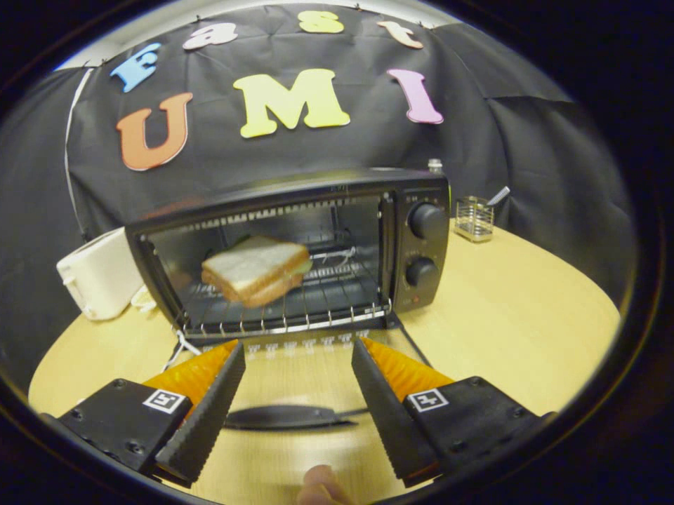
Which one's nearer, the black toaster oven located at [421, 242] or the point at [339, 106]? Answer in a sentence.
Out of the black toaster oven located at [421, 242] and the point at [339, 106], closest to the camera is the black toaster oven located at [421, 242].
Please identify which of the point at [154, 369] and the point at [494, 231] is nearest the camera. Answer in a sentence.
Looking at the point at [154, 369] and the point at [494, 231], the camera sits closer to the point at [154, 369].
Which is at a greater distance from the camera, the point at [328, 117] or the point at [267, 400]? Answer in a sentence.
Given the point at [328, 117] and the point at [267, 400], the farther one from the lens is the point at [328, 117].
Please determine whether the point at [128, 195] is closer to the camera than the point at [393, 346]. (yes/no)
no
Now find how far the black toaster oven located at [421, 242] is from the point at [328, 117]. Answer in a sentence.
A string stretched from the point at [328, 117] to the black toaster oven located at [421, 242] would measure 0.618m.
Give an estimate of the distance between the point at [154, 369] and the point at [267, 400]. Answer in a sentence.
From the point at [154, 369] to the point at [267, 400] it is 0.168m.
